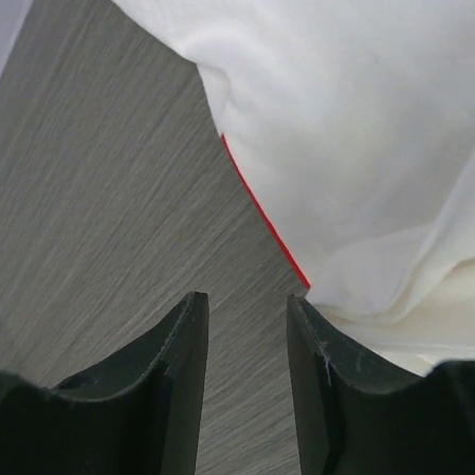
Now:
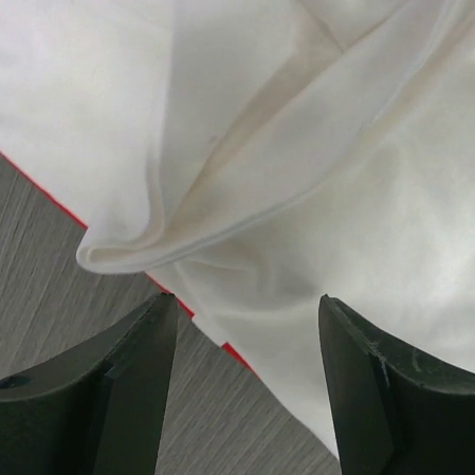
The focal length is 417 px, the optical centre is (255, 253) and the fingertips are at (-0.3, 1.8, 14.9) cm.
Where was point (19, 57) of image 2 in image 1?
[299, 100]
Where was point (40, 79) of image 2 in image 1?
[311, 125]
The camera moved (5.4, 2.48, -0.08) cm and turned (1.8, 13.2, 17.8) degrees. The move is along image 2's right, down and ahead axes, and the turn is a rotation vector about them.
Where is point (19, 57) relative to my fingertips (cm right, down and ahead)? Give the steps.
Same point in image 1: (299, 100)
Lens distortion: small
Without the rotation = (299, 100) rotated by (-1.8, -13.2, -17.8) degrees = (157, 121)
Shift in x = 157 - 19 = 138 px
Pixels from centre = 157 - 255 = -98 px
Depth = (focal length × move right - pixels from centre × move ahead) / shift = (417 × 5.4 - (-98) × (-0.08)) / 138 = (2251.8 - 7.84) / 138 = 2243.96 / 138 = 16.3 cm
Right of the camera ≈ -9.4 cm
Down from the camera ≈ -7.7 cm
From the fingertips = (right, down, depth) - fingertips = (-9.4, -7.7, 16.3) - (-0.3, 1.8, 14.9) = (-9.1, -9.5, 1.4) cm
Between the fingers? no
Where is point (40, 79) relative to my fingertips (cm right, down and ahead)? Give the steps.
Same point in image 1: (311, 125)
Lens distortion: small
Without the rotation = (311, 125) rotated by (-1.8, -13.2, -17.8) degrees = (176, 142)
Shift in x = 176 - 40 = 136 px
Pixels from centre = 176 - 255 = -79 px
Depth = (focal length × move right - pixels from centre × move ahead) / shift = (417 × 5.4 - (-79) × (-0.08)) / 136 = (2251.8 - 6.32) / 136 = 2245.48 / 136 = 16.5 cm
Right of the camera = (x - centre x) × depth / focal length = (40 - 255) × 16.5 / 417 = -8.5 cm
Down from the camera = (y - centre y) × depth / focal length = (79 - 253) × 16.5 / 417 = -6.9 cm
From the fingertips = (right, down, depth) - fingertips = (-8.5, -6.9, 16.5) - (-0.3, 1.8, 14.9) = (-8.2, -8.7, 1.6) cm
Between the fingers? no
